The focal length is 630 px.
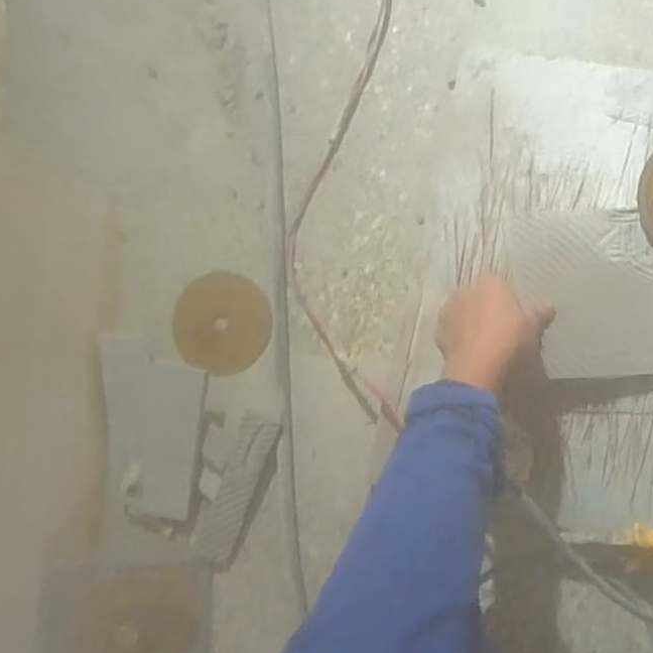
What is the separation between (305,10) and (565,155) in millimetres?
318

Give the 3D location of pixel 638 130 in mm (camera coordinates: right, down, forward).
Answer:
(288, -180, 540)

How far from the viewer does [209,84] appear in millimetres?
710

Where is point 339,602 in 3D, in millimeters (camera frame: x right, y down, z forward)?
(9, 129, 296)

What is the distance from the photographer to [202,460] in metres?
0.646

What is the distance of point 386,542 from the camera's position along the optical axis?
0.318 metres

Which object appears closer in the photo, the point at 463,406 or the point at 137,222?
the point at 463,406

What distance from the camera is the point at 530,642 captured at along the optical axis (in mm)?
542

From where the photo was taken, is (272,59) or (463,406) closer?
(463,406)

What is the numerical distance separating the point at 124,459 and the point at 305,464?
18.0 centimetres

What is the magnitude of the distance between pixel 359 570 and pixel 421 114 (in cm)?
47.0

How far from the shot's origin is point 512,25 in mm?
610

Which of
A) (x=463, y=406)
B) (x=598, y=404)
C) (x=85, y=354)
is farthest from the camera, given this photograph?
(x=85, y=354)

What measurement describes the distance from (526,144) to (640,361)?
0.227m

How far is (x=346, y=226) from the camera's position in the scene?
644mm

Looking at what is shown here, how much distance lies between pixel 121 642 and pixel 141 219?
1.357ft

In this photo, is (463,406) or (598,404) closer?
(463,406)

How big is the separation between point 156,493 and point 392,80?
47.0 cm

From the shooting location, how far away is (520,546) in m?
0.553

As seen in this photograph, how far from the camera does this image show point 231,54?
2.317 ft

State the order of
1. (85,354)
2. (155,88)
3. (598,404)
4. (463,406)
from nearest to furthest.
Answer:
(463,406) → (598,404) → (85,354) → (155,88)

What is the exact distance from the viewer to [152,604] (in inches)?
25.13

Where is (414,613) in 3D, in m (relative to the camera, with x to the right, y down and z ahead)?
(0.045, 0.139, 0.299)
